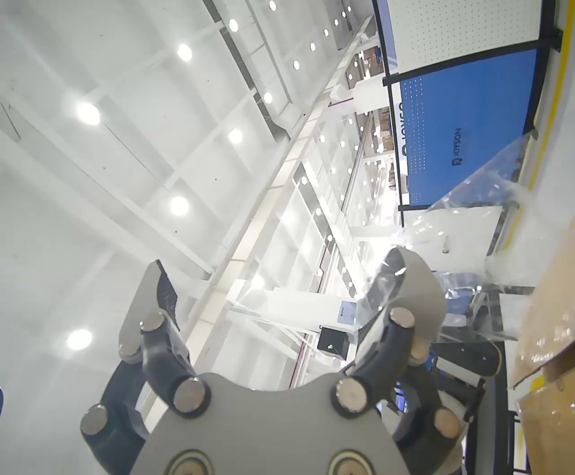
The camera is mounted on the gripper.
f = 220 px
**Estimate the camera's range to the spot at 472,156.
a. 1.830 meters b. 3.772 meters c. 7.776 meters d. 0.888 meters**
a.

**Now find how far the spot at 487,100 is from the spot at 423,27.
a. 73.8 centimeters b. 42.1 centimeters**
a.

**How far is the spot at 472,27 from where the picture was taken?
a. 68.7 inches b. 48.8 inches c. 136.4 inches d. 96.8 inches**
b.

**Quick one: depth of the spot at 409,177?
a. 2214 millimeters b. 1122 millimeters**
a.

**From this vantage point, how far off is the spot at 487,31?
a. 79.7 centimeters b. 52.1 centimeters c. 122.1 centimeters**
c.

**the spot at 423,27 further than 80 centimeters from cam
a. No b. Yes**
b.

